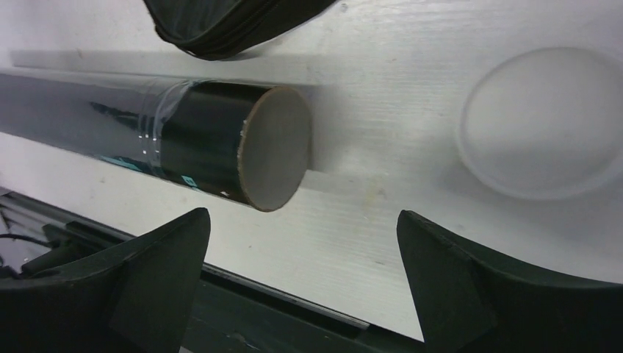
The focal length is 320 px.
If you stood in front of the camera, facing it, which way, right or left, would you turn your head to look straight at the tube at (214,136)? Right.
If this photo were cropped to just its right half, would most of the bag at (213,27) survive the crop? No.
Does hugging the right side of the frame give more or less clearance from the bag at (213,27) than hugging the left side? More.
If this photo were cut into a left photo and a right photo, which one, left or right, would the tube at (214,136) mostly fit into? Left.
